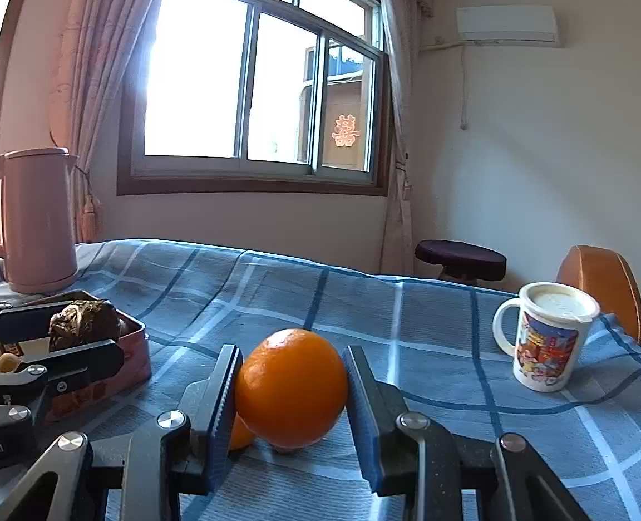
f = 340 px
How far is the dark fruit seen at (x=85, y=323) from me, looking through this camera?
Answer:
0.13 meters
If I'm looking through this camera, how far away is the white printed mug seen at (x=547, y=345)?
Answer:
0.28 meters
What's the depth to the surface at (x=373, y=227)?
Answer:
2.38 meters
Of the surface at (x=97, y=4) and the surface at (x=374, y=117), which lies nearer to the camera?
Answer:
the surface at (x=97, y=4)
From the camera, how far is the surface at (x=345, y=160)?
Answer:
2.22 meters
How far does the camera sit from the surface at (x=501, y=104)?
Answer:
2.01 meters
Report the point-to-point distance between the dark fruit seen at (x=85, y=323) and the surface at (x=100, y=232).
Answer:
1.08 meters
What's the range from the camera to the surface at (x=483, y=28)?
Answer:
1.83 meters
